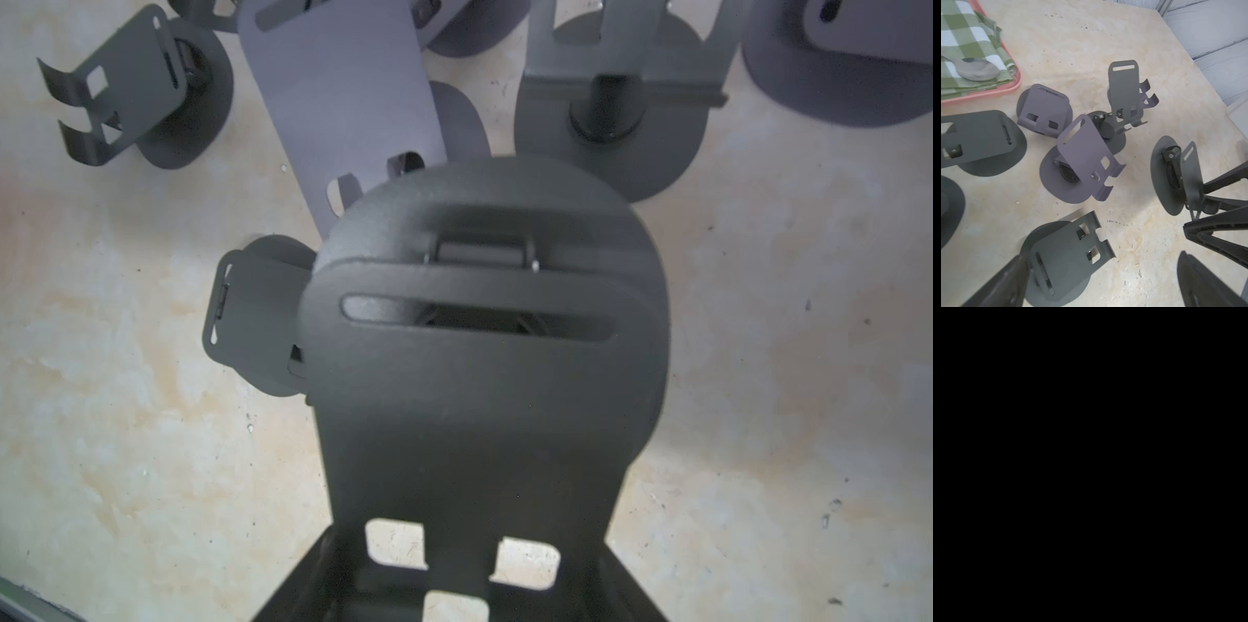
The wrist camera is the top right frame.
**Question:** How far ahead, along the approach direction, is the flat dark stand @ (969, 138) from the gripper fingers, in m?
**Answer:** 0.118

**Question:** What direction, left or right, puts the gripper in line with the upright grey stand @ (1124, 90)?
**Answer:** right

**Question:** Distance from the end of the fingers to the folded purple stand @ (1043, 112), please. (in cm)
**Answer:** 20.4

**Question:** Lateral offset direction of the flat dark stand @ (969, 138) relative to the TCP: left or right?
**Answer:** left

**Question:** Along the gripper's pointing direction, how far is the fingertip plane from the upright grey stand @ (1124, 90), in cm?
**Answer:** 18.4

